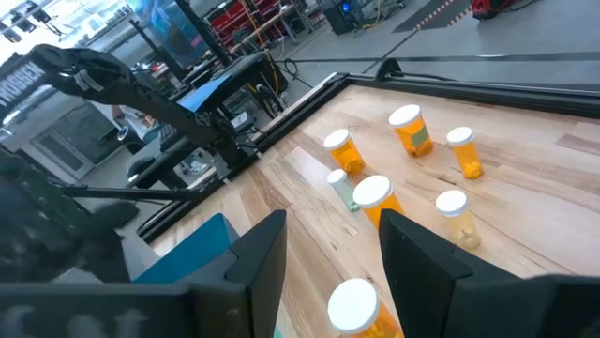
Operator: If a curtain were drawn across the photo starting from the right edge, would the vial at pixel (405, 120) be hidden before the centre is?
Robot: Yes.
Operator: A scanner reads this picture one horizontal line at a time, beginning with the bottom line. Which of the vial or the white cap at pixel (352, 306) does it reach first?
Robot: The white cap.
Operator: Which side of the vial would you tap to send it toward the middle of the picture, right or left?
Robot: Right.
Operator: With a gradient filter shading the upper part of the frame, which of the vial or the white cap at pixel (352, 306) receives heavier shading?
Robot: The vial.
